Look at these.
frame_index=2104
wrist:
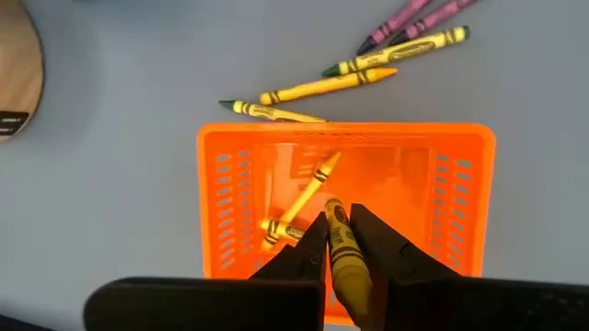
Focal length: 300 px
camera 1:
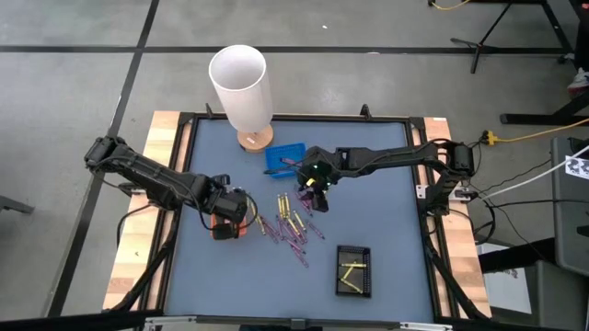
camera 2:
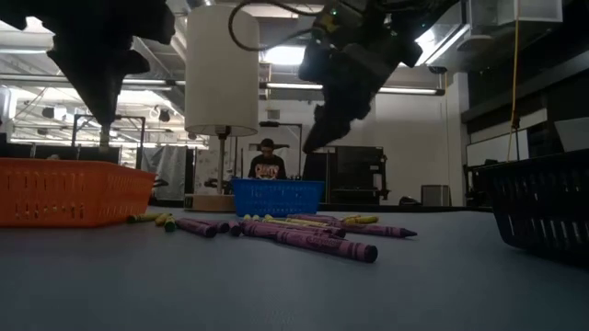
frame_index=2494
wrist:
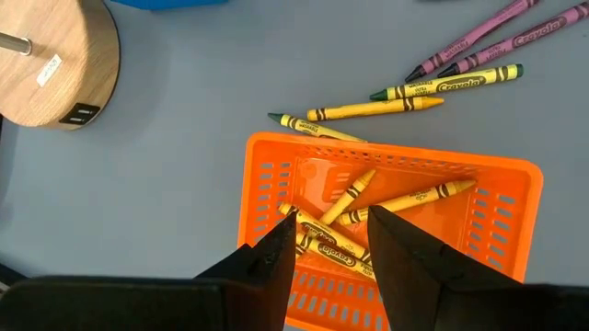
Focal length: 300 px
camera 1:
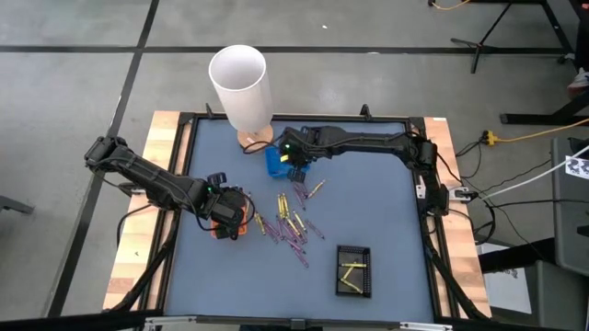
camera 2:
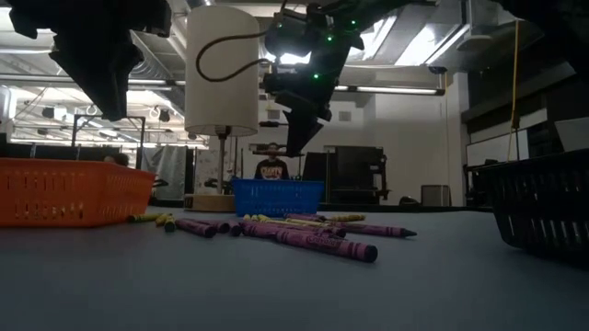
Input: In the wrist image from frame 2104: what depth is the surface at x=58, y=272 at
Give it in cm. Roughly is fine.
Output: Looks like 28 cm.
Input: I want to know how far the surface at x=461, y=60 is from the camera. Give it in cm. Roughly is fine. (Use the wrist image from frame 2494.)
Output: That's 19 cm.
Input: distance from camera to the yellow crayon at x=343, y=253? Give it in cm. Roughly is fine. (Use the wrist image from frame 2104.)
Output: 7 cm, roughly.
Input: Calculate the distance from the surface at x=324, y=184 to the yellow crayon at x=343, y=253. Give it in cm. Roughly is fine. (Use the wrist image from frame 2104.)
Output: That's roughly 14 cm.
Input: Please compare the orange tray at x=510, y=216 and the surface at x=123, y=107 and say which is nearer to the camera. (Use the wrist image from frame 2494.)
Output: That's the orange tray at x=510, y=216.
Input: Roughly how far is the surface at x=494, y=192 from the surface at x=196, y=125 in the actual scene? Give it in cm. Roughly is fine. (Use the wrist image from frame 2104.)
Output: About 22 cm apart.
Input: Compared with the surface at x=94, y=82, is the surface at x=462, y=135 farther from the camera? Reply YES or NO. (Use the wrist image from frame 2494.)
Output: NO.
